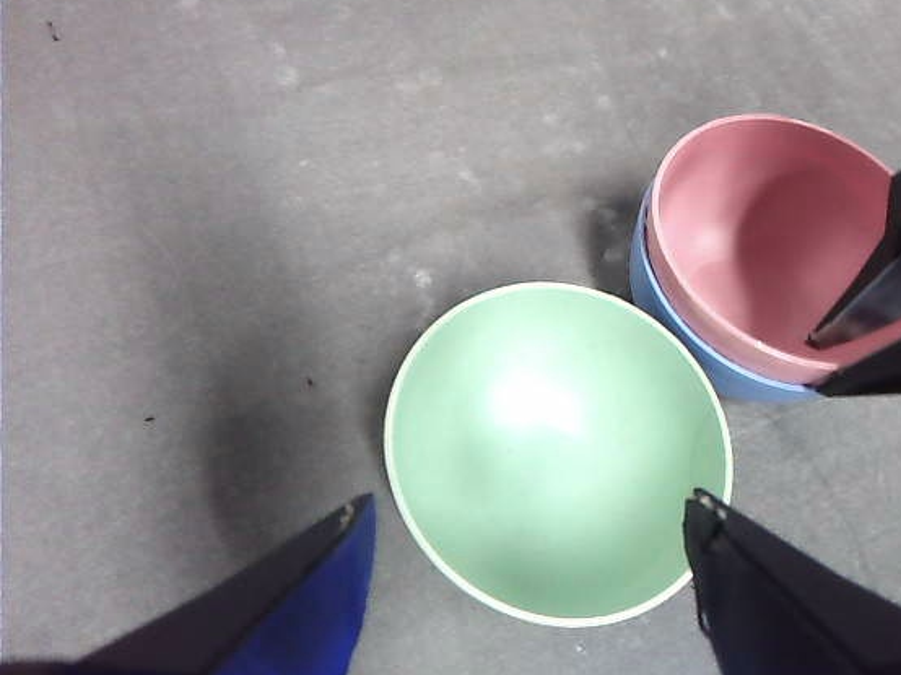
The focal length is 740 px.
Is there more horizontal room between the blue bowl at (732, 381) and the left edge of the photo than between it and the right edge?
yes

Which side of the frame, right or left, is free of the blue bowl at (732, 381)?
left

